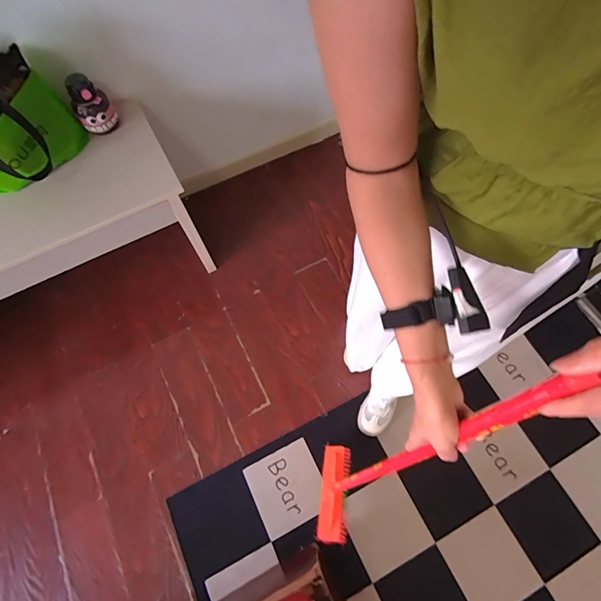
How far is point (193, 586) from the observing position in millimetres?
1033

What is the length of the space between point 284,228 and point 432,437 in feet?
3.919

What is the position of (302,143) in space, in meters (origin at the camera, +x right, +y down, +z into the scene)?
(0.011, -0.729, 1.628)

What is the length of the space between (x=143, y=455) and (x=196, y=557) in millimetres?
348

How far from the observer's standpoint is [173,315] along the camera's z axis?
4.595ft

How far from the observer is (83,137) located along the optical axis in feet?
3.500

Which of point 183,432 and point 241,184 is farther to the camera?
point 241,184

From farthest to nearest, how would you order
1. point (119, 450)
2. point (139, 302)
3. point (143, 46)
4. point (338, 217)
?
point (338, 217)
point (139, 302)
point (119, 450)
point (143, 46)

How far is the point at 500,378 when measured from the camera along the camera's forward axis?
1271 millimetres

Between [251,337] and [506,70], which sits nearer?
[506,70]

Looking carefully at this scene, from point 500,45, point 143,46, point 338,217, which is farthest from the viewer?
point 338,217

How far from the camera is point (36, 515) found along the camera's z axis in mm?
1102

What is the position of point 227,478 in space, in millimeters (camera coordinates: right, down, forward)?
(-237, 577, 1141)

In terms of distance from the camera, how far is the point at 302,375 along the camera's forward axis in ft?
4.104

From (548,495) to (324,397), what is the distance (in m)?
0.753

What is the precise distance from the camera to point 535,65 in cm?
17.6

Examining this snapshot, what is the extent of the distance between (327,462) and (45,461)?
92.8cm

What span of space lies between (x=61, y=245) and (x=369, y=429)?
1045 millimetres

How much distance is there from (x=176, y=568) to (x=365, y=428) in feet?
2.309

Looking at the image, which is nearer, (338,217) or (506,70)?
(506,70)

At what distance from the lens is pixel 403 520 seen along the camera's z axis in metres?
1.088

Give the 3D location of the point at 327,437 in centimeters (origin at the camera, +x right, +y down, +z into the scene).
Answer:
(8.9, 45.9, 117.4)

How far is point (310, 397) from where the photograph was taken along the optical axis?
1.215 metres
